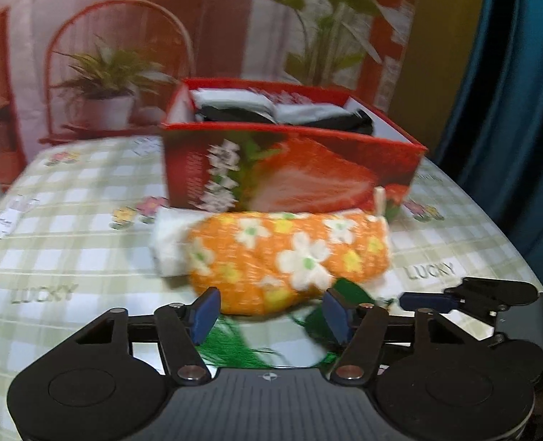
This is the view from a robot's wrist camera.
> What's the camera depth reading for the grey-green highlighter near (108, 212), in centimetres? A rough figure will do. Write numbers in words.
Not in this picture
> how far away is the red strawberry box near (294, 166) from the camera in this shot
Use centimetres. A rough figure will do. Write numbers in words.
Twenty-seven centimetres
